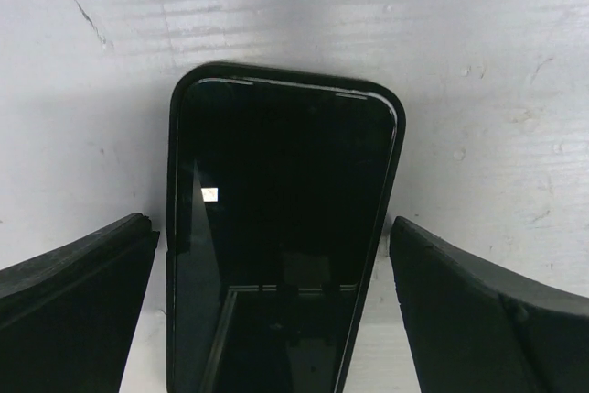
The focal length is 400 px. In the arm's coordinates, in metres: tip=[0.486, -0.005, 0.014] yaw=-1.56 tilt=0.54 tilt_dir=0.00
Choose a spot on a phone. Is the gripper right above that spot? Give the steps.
Phone: pixel (285, 136)
Going straight down, the gripper lands at: (268, 223)
Gap right in the image ≈ 0.006 m
Gap up in the image ≈ 0.036 m
Image right, in the arm's axes = (cos(yaw), sin(yaw)) = (cos(-1.56), sin(-1.56)) = (0.011, -1.000)
Image up, in the arm's axes = (-sin(yaw), cos(yaw)) = (1.000, 0.011)
Move = gap right · image right + gap up · image up = 0.006 · (0.011, -1.000) + 0.036 · (1.000, 0.011) = (0.036, -0.006) m
Goal = tip + move = (0.486, -0.005) + (0.036, -0.006) = (0.522, -0.011) m
Distance to move = √(0.036² + (-0.006)²) = 0.036 m
Lined up (within 0.02 m)? 0.036 ≥ 0.02, so no
